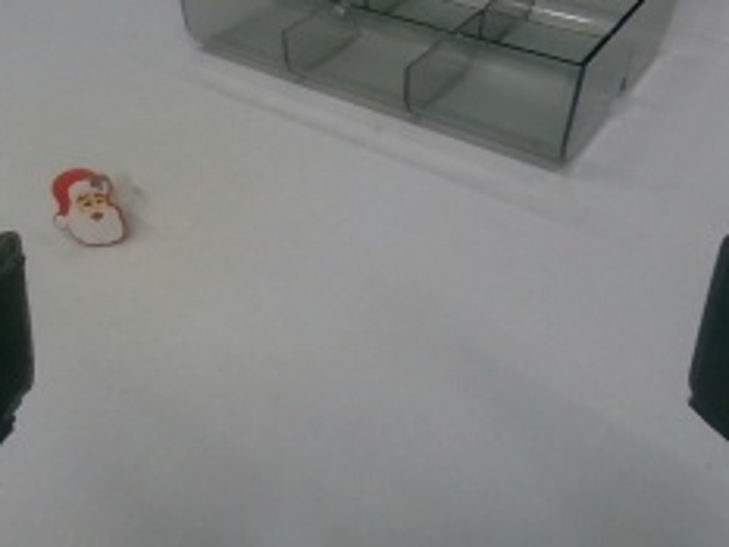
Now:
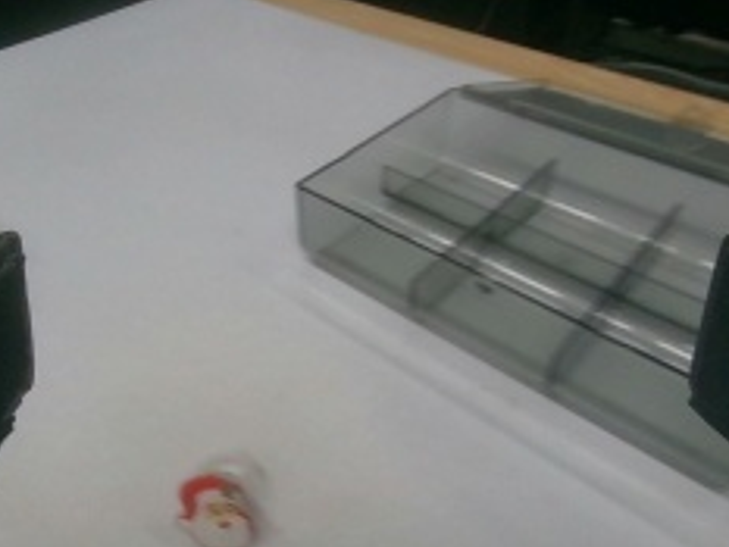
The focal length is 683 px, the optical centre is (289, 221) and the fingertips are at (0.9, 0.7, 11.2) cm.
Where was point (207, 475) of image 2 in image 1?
[77, 170]
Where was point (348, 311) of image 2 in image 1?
[234, 81]
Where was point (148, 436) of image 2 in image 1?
[36, 177]
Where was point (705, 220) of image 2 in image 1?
out of view
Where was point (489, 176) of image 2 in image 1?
out of view
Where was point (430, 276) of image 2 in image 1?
[300, 28]
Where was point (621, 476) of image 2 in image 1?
[469, 170]
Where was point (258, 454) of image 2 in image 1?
[137, 180]
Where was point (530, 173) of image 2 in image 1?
out of view
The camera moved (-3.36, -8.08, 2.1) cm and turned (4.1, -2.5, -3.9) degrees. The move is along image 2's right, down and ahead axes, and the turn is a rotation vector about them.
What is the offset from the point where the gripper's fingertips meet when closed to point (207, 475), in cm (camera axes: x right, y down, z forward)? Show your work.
Match in image 1: (77, 170)
Lens distortion: small
With the camera's turn undone = (77, 170) rotated by (-4.1, 2.5, 3.9) degrees = (112, 206)
Disparity in y = 206 − 475 = -269 px
Pixels from centre = 206 − 221 = -15 px
Depth = (focal length × move down − pixels from centre × move ahead) / disparity = (683 × (-8.08) − (-15) × 2.1) / (-269) = (-5518.64 − (-31.5)) / (-269) = -5487.14 / (-269) = 20.4 cm
Right of the camera = (x − centre x) × depth / focal length = (207 − 289) × 20.4 / 683 = -2.4 cm
Down from the camera = (y − centre y) × depth / focal length = (475 − 221) × 20.4 / 683 = 7.6 cm
Offset = (right, down, depth) − fingertips = (-2.4, 7.6, 20.4) − (0.9, 0.7, 11.2) = (-3.3, 6.9, 9.2) cm
Would the fingertips close on that exact spot? no
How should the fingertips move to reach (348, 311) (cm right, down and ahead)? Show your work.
Match in image 1: (234, 81)
Lens distortion: small
With the camera's turn undone = (234, 81) rotated by (-4.1, 2.5, 3.9) degrees = (272, 129)
Disparity in y = 129 − 311 = -182 px
Pixels from centre = 129 − 221 = -92 px
Depth = (focal length × move down − pixels from centre × move ahead) / disparity = (683 × (-8.08) − (-92) × 2.1) / (-182) = (-5518.64 − (-193.2)) / (-182) = -5325.44 / (-182) = 29.3 cm
Right of the camera = (x − centre x) × depth / focal length = (348 − 289) × 29.3 / 683 = 2.5 cm
Down from the camera = (y − centre y) × depth / focal length = (311 − 221) × 29.3 / 683 = 3.9 cm
Offset = (right, down, depth) − fingertips = (2.5, 3.9, 29.3) − (0.9, 0.7, 11.2) = (1.6, 3.2, 18.1) cm
Would the fingertips close on that exact spot? no
